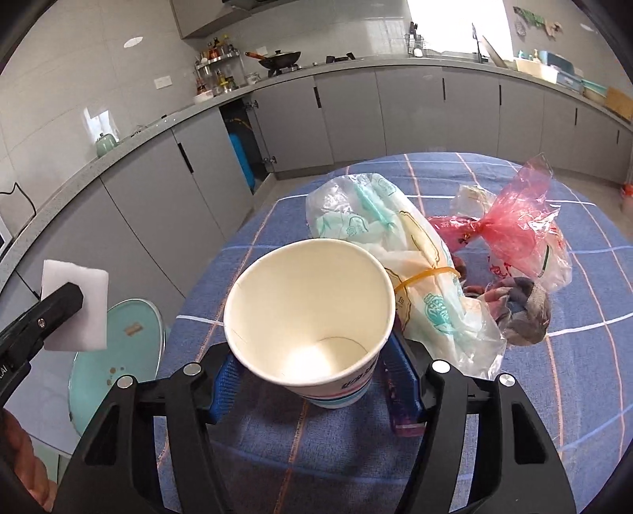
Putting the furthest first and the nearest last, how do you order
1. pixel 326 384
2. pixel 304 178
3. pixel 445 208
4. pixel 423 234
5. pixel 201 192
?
pixel 304 178
pixel 201 192
pixel 445 208
pixel 423 234
pixel 326 384

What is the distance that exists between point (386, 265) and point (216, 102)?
1.290m

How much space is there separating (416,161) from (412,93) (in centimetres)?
128.3

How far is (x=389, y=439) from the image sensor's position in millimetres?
108

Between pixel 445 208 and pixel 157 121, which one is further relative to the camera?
pixel 157 121

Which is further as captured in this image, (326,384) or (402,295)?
(402,295)

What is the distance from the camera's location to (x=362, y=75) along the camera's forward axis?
113.4 centimetres

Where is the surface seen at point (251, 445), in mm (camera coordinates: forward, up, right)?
(114, -113, -38)

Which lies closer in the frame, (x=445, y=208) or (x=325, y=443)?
(x=325, y=443)

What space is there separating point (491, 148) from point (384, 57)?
1.050m

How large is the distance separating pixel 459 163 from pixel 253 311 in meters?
0.343

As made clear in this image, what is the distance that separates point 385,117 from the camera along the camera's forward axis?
4.302ft

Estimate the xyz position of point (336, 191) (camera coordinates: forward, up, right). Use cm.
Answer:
(15.1, 4.3, 1.5)

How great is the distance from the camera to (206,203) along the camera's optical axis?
1.021 meters

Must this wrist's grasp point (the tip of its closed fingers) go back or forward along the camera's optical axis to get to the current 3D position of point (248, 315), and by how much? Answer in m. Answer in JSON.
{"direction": "back", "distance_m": 0.022}

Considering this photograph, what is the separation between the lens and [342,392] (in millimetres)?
95

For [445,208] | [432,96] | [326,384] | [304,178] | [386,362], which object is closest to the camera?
[326,384]

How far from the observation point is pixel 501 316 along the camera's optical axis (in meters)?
0.101

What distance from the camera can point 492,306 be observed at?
0.339 feet

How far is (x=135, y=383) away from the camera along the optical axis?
6.0 cm

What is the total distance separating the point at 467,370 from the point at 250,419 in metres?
0.127

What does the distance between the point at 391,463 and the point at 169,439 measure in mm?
118

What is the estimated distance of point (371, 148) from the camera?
1.497m

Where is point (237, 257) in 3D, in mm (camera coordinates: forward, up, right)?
(242, 2, -77)

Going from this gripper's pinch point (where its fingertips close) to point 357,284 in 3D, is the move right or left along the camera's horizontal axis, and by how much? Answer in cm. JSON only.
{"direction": "right", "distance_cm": 2.0}

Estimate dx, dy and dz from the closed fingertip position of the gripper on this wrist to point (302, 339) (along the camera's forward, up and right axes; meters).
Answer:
(0.009, -0.010, -0.008)

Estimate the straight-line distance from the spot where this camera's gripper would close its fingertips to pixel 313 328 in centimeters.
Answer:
1.1
